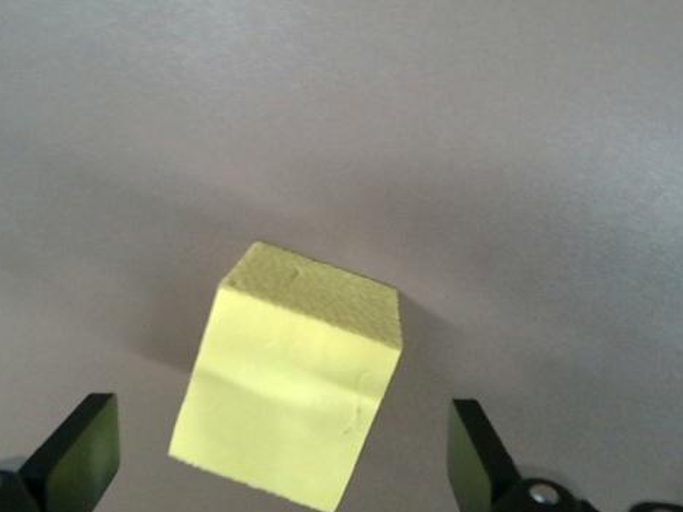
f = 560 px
To point right at the yellow block at [289, 374], I need to shift 0.0 in right and 0.4 in up.
